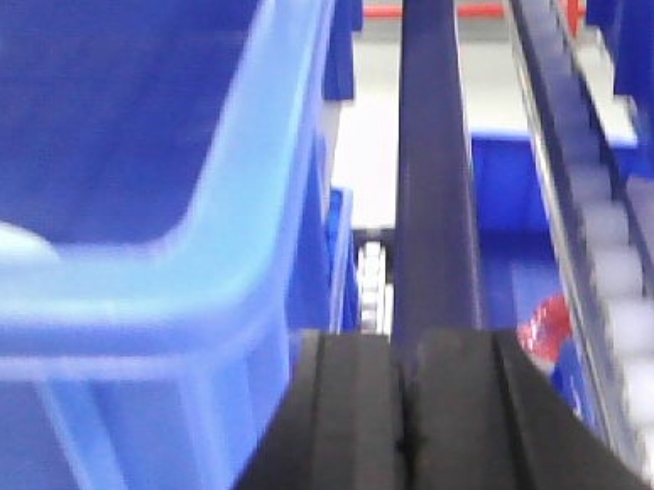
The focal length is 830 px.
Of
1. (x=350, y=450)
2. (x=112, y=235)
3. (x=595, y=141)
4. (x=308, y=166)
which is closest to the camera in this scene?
(x=350, y=450)

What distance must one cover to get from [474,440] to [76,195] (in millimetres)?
408

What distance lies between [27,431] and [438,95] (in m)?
0.35

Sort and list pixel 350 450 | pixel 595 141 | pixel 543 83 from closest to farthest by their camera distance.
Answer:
pixel 350 450 → pixel 595 141 → pixel 543 83

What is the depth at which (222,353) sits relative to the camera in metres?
0.15

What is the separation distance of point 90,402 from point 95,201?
301 millimetres

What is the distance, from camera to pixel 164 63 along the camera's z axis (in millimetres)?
579

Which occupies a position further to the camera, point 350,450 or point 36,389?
point 36,389

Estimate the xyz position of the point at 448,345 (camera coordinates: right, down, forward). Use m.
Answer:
(0.016, 0.013, 0.109)

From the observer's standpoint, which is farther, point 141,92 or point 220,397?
point 141,92

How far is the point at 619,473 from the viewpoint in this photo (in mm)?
82

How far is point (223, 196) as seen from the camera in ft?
0.56

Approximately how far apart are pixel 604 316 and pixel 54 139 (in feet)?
1.09

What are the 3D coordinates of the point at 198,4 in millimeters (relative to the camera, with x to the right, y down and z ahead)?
(-91, -171, 593)

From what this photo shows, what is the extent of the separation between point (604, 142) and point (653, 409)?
19.4 cm

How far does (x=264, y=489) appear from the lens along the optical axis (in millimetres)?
87

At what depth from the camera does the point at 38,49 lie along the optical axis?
24.02 inches

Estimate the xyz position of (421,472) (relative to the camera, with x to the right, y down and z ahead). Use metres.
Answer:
(0.010, 0.023, 0.089)

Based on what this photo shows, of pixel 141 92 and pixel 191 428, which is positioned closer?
pixel 191 428

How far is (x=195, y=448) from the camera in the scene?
0.18m

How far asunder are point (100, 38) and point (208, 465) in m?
0.49

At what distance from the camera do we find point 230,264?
153 millimetres

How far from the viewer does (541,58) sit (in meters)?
0.57
